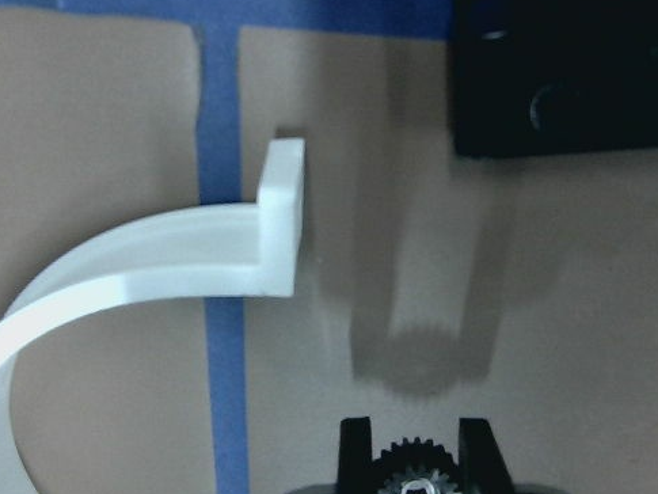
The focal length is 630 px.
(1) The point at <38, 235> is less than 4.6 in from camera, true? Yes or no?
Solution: No
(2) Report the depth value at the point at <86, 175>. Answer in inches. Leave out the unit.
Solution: 5.8
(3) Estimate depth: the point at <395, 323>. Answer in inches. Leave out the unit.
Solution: 6.4
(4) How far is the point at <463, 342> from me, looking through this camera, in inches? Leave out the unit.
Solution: 6.5
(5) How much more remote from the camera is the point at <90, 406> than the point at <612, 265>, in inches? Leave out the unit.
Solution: 1.3
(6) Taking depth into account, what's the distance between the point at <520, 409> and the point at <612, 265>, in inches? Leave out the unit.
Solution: 2.0
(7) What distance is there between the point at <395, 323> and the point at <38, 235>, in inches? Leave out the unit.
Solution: 3.6
